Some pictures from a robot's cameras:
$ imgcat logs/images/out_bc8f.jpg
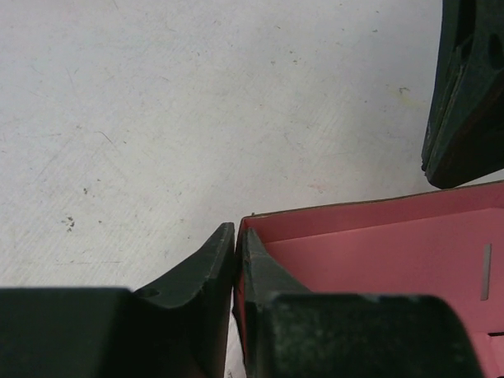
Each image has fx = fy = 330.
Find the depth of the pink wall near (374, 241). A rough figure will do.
19 centimetres

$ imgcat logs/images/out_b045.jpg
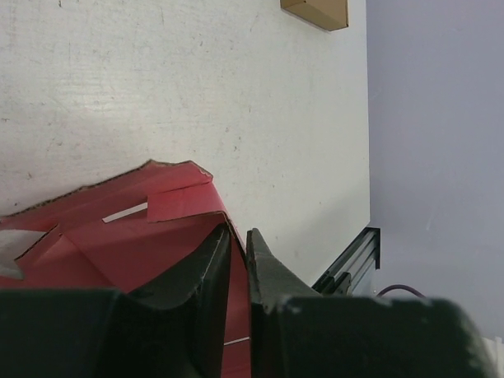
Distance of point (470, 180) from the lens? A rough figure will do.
59 centimetres

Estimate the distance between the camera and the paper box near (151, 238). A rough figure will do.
15 centimetres

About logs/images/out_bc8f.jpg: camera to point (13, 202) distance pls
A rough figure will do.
24 centimetres

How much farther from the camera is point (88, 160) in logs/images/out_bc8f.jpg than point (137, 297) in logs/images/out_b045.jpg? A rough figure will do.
18 centimetres

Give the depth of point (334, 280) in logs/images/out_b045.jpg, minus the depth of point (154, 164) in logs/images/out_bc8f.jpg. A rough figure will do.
25 centimetres

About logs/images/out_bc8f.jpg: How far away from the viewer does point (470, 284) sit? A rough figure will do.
19 centimetres

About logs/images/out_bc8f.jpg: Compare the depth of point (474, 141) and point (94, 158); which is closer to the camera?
point (474, 141)

